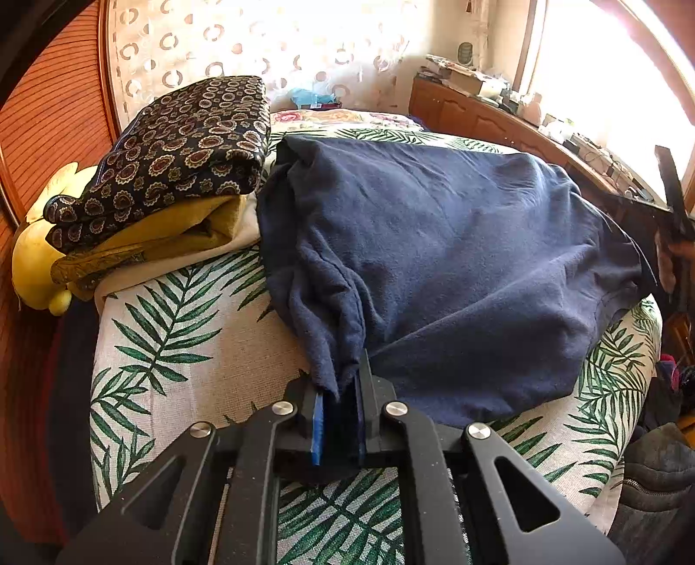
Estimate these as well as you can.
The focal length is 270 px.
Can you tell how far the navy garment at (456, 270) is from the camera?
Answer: approximately 163 mm
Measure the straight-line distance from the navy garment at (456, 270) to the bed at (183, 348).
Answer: approximately 170 mm
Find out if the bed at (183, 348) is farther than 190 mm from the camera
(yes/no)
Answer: no
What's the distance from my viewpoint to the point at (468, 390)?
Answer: approximately 119 mm
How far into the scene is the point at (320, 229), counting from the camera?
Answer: approximately 149 mm
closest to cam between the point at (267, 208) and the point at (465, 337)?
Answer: the point at (465, 337)
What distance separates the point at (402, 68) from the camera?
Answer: approximately 1530 mm
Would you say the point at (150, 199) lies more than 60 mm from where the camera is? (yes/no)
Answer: yes
